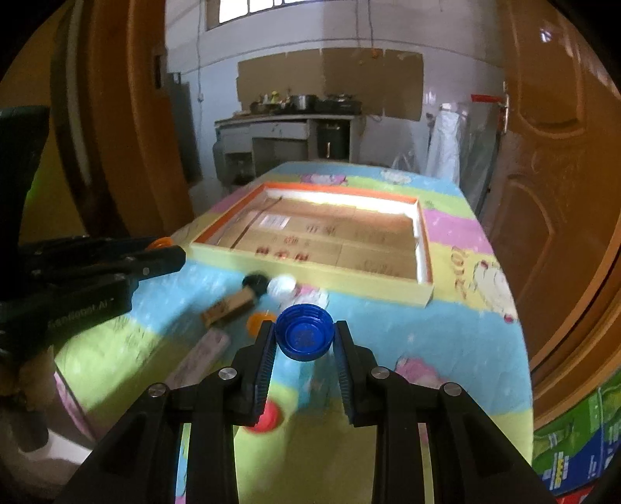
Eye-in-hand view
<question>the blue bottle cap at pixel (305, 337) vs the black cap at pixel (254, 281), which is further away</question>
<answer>black cap</answer>
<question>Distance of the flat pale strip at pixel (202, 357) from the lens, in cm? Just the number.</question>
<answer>19.0</answer>
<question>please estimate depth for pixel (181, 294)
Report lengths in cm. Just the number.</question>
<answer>26.6</answer>
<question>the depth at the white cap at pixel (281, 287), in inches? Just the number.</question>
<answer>10.1</answer>
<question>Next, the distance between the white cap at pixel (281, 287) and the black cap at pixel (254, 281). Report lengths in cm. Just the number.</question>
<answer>3.3</answer>
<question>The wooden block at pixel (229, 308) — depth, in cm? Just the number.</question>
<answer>23.0</answer>
